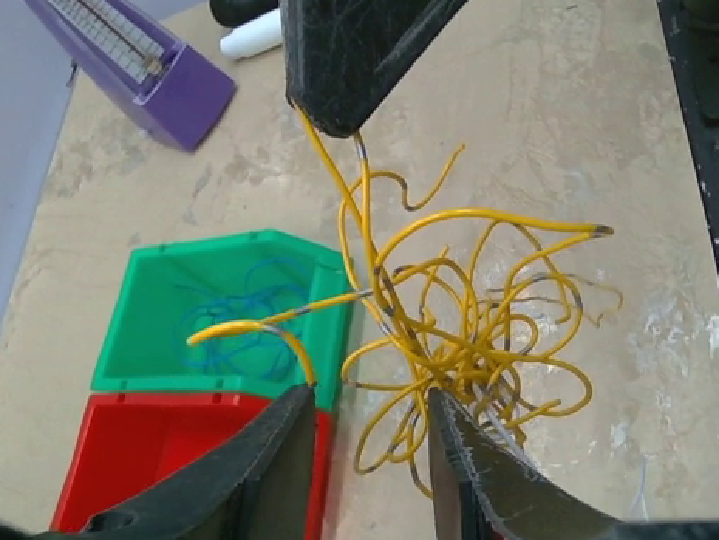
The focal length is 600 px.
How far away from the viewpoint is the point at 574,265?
41.0 cm

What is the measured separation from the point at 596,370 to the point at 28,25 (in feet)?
2.781

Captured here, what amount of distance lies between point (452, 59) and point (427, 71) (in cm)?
2.5

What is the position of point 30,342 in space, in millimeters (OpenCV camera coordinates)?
(-345, 77, 651)

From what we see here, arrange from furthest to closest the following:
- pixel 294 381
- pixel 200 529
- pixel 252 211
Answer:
pixel 252 211 → pixel 294 381 → pixel 200 529

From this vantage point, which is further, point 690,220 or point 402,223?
point 402,223

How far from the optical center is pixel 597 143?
1.456 ft

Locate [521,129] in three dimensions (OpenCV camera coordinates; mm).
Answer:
(130, -112, 481)

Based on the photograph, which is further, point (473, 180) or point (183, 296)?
point (183, 296)

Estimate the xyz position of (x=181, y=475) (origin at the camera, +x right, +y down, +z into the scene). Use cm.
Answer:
(-2.7, 3.2, 9.3)

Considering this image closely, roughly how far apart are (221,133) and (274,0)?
158 millimetres

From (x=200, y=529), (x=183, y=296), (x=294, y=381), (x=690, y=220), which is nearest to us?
(x=200, y=529)

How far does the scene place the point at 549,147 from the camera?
46.2 centimetres

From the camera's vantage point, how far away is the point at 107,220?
26.72 inches

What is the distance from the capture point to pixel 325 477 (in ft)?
1.401

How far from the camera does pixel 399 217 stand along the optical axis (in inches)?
19.59

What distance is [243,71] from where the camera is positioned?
0.681m

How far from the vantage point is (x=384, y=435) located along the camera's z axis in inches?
16.57

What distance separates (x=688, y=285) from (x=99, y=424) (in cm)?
42.3

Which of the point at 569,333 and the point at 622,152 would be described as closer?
the point at 569,333

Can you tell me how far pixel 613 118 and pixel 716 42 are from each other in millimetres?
86

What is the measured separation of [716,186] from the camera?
385mm

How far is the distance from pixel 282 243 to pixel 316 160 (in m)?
0.152
